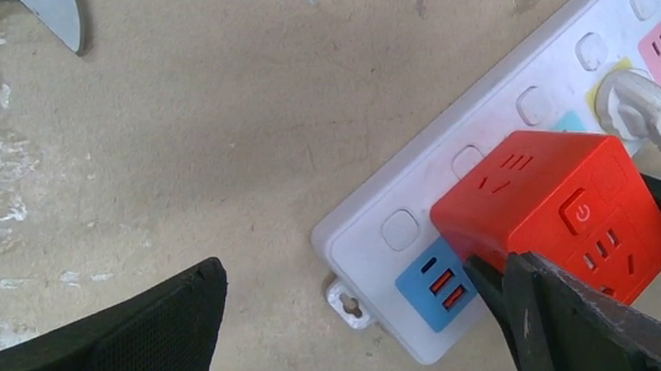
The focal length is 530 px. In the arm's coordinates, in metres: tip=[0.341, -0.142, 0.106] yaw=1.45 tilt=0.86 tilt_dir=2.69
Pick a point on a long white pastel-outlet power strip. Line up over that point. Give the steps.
Long white pastel-outlet power strip: pixel (561, 78)
Going straight down, the gripper lands at: (306, 220)
Offset right in the image: about 0.112 m
Offset up in the image: about 0.065 m
Image right, in the arm's axes = (cos(yaw), sin(yaw)) = (cos(1.45), sin(1.45)) = (0.121, 0.993)
Image up, in the arm's axes = (-sin(yaw), cos(yaw)) = (-0.993, 0.121)
Move = offset right * image right + offset up * image up = 0.112 * (0.121, 0.993) + 0.065 * (-0.993, 0.121) = (-0.051, 0.119) m
Goal = tip + move = (0.341, -0.142) + (-0.051, 0.119) = (0.290, -0.023) m
Distance to move = sqrt((-0.051)^2 + 0.119^2) = 0.129 m
Lined up before the move (within 0.02 m)? 0.129 >= 0.02, so no
